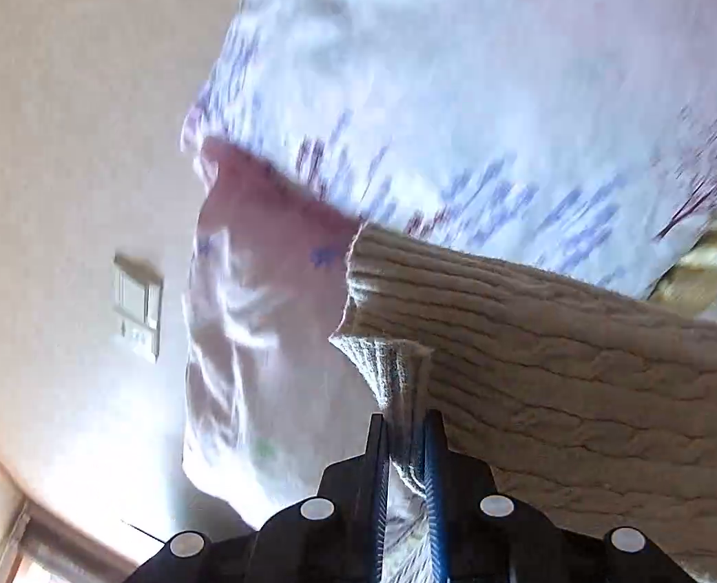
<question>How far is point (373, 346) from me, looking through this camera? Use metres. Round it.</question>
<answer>Approximately 0.11 metres.</answer>
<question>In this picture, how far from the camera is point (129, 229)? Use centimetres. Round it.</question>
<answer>It's about 47 centimetres away.</answer>
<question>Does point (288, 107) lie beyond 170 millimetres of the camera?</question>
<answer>yep</answer>
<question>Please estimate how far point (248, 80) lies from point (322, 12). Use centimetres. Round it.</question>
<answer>Looks like 8 centimetres.</answer>
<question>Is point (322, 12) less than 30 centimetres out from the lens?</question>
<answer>yep</answer>
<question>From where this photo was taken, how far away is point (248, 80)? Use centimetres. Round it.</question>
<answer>Somewhere near 26 centimetres.</answer>
